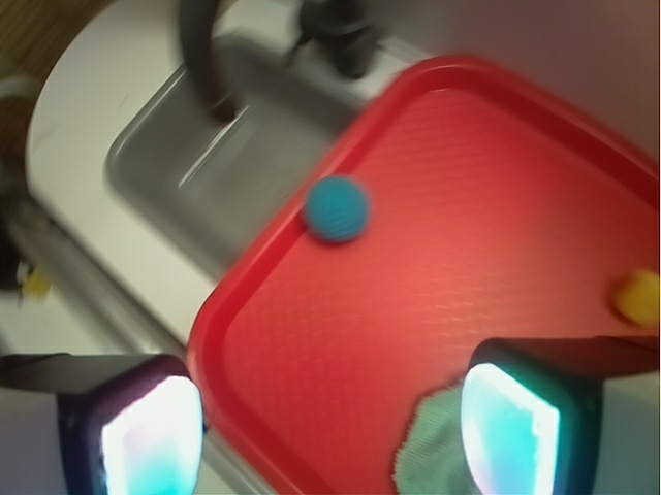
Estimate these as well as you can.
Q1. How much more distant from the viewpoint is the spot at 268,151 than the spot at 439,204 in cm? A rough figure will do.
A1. 4 cm

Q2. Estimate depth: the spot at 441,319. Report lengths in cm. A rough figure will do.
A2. 24 cm

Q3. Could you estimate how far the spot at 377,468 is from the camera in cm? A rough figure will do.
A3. 22 cm

